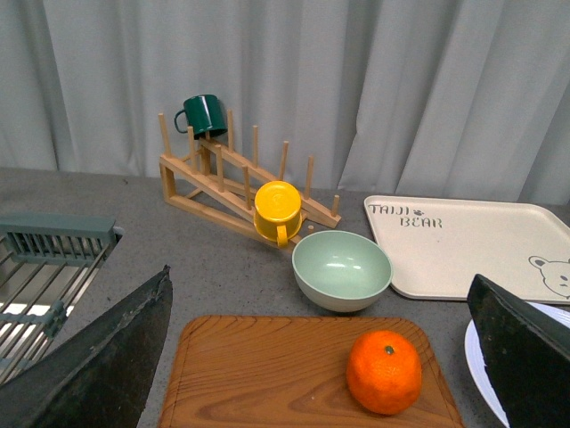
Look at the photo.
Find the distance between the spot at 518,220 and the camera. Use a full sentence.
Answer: The distance between the lens and the spot at 518,220 is 28.3 in.
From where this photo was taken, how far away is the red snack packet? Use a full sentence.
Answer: I can't see the red snack packet here.
